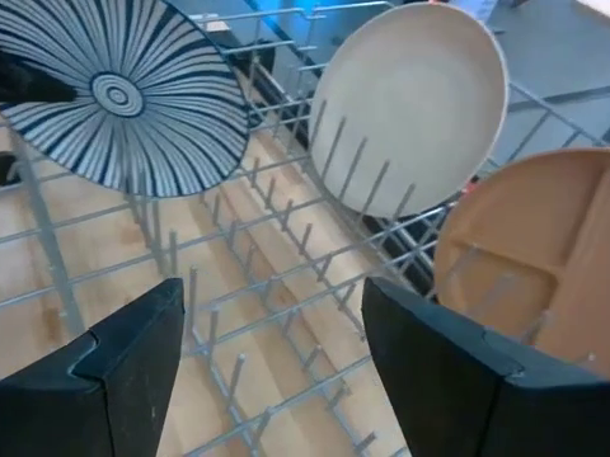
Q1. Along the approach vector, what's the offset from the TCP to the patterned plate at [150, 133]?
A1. Approximately 0.262 m

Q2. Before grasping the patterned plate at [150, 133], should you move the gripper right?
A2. Nope

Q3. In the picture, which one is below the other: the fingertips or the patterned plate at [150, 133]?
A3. The fingertips

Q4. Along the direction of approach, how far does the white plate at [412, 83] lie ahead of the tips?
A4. Approximately 0.313 m

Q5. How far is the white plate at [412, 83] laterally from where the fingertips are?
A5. Right by 0.143 m

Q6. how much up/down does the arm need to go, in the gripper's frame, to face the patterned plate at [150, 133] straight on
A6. Up by 0.004 m

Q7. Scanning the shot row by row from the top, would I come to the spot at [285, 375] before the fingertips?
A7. Nope

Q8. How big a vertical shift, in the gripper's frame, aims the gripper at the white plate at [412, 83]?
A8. Up by 0.044 m

